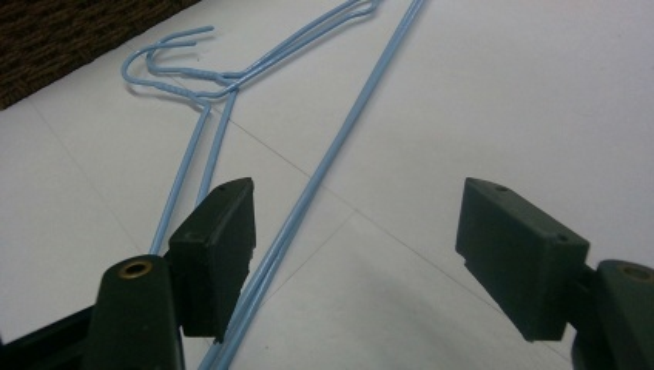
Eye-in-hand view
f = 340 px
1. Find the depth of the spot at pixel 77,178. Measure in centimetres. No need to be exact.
The depth is 22 cm.
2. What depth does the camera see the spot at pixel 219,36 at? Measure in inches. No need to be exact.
I'd estimate 12 in.
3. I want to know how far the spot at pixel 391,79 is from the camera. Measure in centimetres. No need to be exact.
Close to 23 cm.
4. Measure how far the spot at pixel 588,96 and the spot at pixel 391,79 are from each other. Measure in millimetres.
Straight line: 116 mm.
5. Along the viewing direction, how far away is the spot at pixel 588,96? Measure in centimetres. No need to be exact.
About 19 cm.
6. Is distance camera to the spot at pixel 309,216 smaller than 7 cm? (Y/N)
N.
